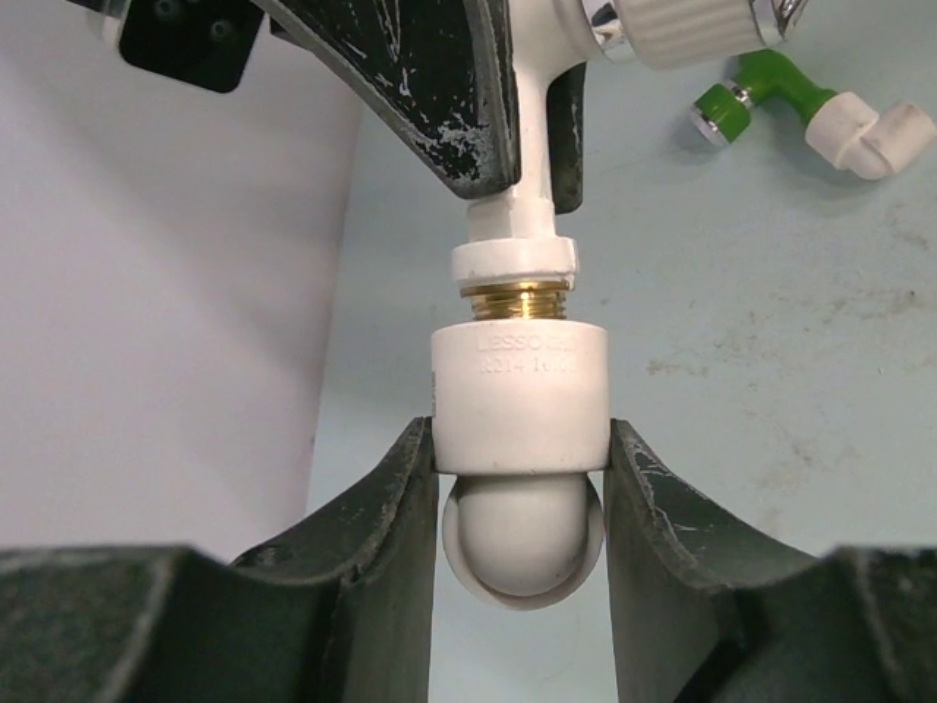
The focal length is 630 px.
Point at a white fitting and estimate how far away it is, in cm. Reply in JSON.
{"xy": [871, 142], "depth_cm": 36.8}
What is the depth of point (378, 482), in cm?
10.1
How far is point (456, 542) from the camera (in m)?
0.127
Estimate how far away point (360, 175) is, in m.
0.741
